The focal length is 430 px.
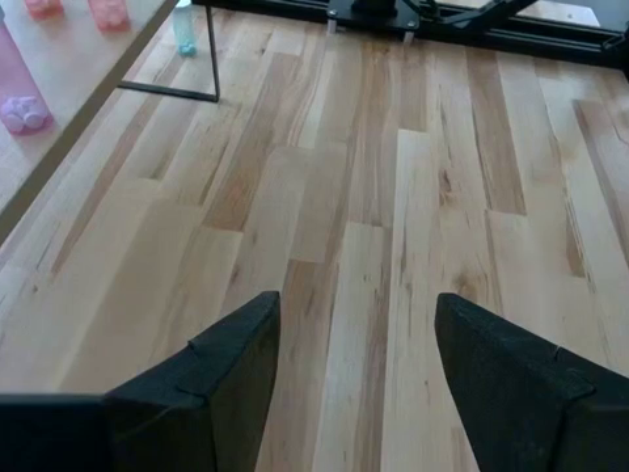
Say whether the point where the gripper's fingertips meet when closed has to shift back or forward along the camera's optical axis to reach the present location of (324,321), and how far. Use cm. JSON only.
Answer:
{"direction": "forward", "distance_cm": 22.6}

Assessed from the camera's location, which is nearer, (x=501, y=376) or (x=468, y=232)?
(x=501, y=376)

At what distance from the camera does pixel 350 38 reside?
57.9cm

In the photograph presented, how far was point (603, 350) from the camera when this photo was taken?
33.3cm

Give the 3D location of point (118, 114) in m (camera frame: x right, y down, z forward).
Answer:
(-0.209, -0.130, 0.460)

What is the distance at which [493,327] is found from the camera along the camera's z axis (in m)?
0.08

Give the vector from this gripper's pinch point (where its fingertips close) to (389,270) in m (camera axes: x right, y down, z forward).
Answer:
(0.052, 0.010, 0.257)

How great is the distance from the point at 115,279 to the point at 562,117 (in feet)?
1.73

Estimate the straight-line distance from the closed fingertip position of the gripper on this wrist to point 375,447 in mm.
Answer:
216

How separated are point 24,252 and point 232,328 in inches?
13.87

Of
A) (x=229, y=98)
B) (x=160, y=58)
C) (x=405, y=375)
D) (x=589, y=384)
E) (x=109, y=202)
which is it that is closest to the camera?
(x=589, y=384)

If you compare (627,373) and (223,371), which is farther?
(627,373)

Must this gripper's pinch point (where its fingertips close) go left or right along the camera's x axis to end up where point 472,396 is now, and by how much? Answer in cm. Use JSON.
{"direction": "right", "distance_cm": 1.8}

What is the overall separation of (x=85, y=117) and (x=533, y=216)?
0.39m

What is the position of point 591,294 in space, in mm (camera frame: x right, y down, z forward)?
(245, 52, 363)

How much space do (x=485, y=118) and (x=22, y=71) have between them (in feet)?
1.48

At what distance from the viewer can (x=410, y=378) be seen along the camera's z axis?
1.027 feet

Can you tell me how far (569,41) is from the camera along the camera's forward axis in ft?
1.91

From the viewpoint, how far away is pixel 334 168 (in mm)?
433

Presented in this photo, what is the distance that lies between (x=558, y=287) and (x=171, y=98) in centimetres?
44.1

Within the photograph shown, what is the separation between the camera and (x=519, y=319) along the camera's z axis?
345mm

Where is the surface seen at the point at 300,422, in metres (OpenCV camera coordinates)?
(-0.009, 0.129, 0.291)

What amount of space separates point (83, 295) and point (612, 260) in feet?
1.52

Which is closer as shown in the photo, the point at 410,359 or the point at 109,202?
the point at 410,359

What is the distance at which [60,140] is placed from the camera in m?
0.23

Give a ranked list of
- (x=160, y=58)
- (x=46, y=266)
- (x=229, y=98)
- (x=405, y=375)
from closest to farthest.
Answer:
(x=405, y=375) < (x=46, y=266) < (x=229, y=98) < (x=160, y=58)

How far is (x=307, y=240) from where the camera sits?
379 millimetres
